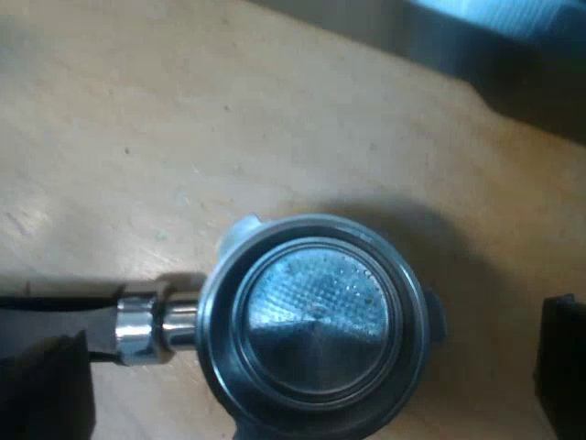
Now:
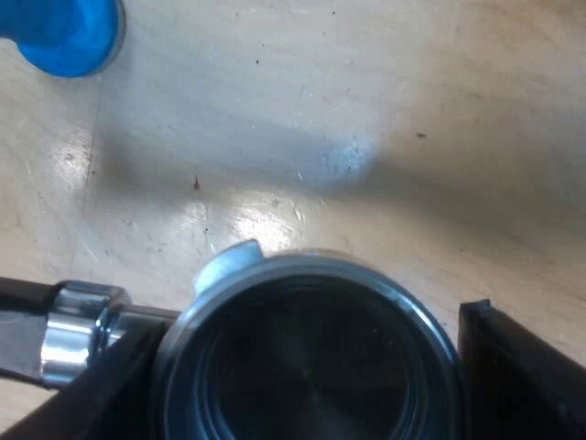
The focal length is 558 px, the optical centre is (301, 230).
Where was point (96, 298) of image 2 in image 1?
moved
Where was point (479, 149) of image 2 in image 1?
hidden
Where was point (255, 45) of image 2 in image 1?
[127, 130]
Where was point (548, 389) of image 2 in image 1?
on the gripper
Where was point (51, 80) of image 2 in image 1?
out of view
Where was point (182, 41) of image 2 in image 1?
[39, 112]
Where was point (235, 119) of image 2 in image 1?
[90, 215]
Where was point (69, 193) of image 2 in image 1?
out of view
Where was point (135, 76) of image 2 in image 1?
out of view
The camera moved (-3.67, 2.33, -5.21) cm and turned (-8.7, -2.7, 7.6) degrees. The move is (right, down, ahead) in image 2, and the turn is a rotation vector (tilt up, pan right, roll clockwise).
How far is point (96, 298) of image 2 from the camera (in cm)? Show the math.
In image 1: it moved, so can't triangulate
Estimated depth ~ 13.7 cm
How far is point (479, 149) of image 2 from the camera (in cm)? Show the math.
In image 1: hidden, so can't triangulate
Estimated depth ~ 22.7 cm
